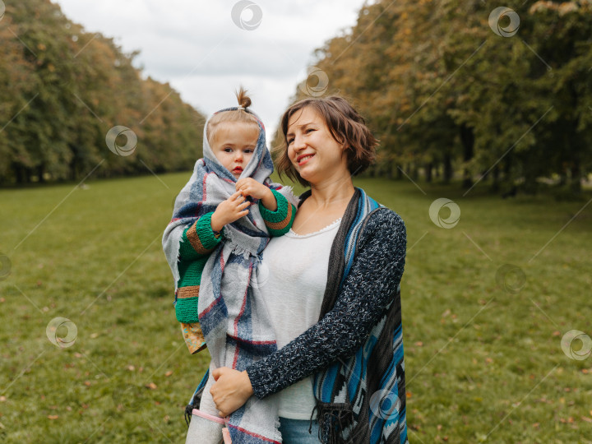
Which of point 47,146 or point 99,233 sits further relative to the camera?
point 47,146

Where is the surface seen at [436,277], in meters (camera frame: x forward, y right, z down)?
(8.29, 2.52, 1.00)

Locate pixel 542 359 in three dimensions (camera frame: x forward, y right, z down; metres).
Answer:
(5.07, 2.71, 1.51)

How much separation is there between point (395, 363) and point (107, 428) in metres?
3.09

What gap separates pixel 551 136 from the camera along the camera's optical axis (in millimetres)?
14374

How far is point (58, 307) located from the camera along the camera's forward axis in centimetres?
646

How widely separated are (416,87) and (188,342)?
585 inches

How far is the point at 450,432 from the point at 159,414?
8.18 ft

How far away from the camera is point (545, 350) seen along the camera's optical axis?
5.33 m

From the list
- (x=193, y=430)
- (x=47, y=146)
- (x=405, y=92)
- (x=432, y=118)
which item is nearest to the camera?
(x=193, y=430)

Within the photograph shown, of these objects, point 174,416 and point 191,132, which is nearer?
point 174,416

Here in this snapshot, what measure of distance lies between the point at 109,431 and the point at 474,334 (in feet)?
14.0

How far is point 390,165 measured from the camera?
31661mm

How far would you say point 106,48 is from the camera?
131 feet

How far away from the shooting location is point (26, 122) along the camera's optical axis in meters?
30.4

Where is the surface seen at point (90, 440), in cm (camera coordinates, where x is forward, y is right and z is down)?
(369, -163, 173)

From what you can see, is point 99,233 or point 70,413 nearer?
point 70,413

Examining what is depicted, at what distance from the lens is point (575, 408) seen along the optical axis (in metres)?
4.15

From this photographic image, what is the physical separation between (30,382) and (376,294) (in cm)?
435

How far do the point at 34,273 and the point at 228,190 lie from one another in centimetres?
763

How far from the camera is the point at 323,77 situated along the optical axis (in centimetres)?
263

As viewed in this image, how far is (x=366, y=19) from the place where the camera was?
2389 centimetres

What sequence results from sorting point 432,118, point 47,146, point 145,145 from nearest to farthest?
point 432,118 → point 47,146 → point 145,145
